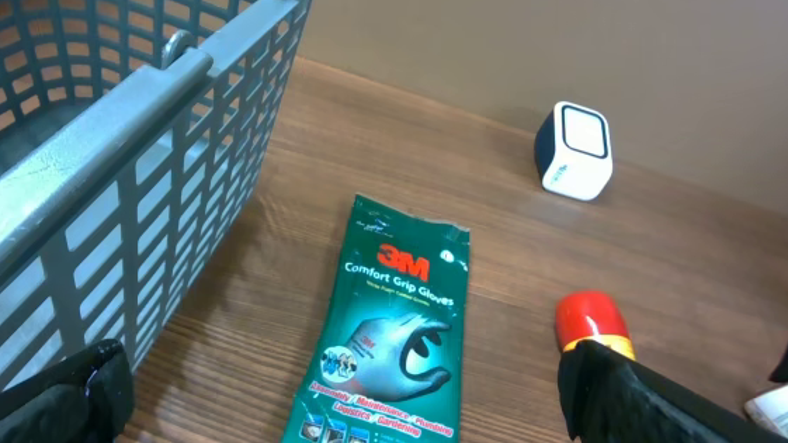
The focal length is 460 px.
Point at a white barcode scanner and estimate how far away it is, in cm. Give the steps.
Location: (573, 159)
Opposite edges: (573, 104), (573, 197)
Size in the image = 197 − 104 = 93 px
True size ≈ 13.7 cm
Depth = focal length × true size / size in the image = 460 × 13.7 / 93 = 67.8 cm
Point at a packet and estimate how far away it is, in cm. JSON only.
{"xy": [377, 397], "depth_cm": 35.6}
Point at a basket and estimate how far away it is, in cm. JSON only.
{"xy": [100, 58], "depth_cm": 46.4}
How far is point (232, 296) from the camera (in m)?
0.405
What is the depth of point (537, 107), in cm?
73.3
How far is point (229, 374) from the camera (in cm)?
35.6
